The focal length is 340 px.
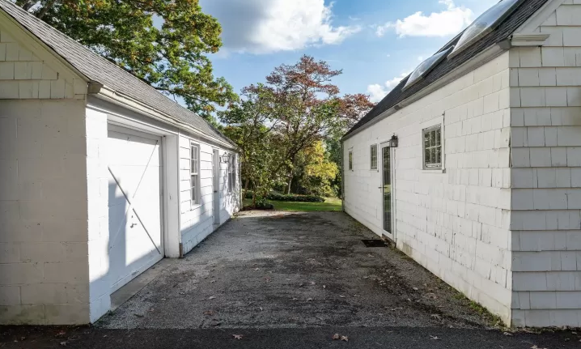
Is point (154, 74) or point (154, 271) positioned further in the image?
point (154, 74)

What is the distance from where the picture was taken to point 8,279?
12.1ft

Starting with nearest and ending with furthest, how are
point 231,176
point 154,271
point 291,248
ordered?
point 154,271 → point 291,248 → point 231,176

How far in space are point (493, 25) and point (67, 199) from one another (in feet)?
18.4

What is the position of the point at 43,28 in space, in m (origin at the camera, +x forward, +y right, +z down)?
(4.56, -3.25, -1.91)

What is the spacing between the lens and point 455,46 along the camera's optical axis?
5.68 metres

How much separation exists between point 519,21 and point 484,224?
223 cm

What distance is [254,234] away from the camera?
9.42m

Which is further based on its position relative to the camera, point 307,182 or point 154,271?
point 307,182

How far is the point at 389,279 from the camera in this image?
17.2ft

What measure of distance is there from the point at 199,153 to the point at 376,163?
463cm

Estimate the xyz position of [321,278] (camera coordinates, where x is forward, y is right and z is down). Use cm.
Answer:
(532, 48, 160)

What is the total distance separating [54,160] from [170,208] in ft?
9.87

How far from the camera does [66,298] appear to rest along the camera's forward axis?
3.70 m

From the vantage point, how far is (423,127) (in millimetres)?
5892

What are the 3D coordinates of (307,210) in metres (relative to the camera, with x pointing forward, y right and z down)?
(15.82, 0.77, 1.64)

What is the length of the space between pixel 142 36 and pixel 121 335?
15293mm

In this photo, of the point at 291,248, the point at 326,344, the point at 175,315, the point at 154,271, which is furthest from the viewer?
the point at 291,248

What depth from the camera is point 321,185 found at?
2391 cm

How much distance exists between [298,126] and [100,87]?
1445 cm

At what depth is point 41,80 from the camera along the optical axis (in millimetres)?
3652

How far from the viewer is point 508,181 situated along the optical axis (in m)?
3.48

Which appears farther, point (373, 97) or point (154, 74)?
point (373, 97)
